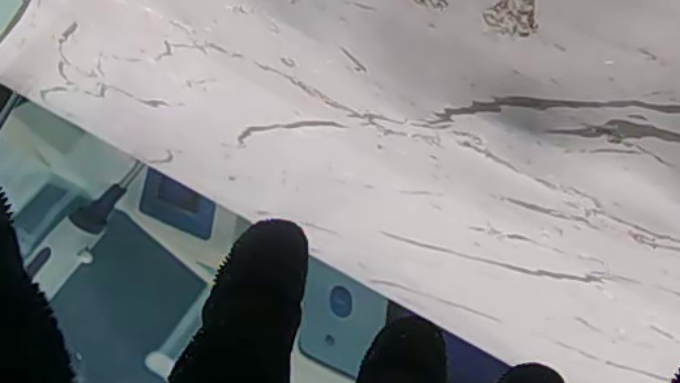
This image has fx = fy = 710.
[request] Is the camera more than 170 cm away from the surface at (192, 292)?
(1) No (2) Yes
[reply] 1
[request] Is the camera more than 27 cm away from the surface at (234, 170)?
(1) Yes (2) No
[reply] 1
[request] Is the camera more than 9.9 cm away from the surface at (623, 273)?
(1) No (2) Yes
[reply] 2
[request] Is the camera more than 25 cm away from the surface at (286, 173)?
(1) No (2) Yes
[reply] 2
[request] Is the camera more than 18 cm away from the surface at (274, 333)?
(1) No (2) Yes
[reply] 1
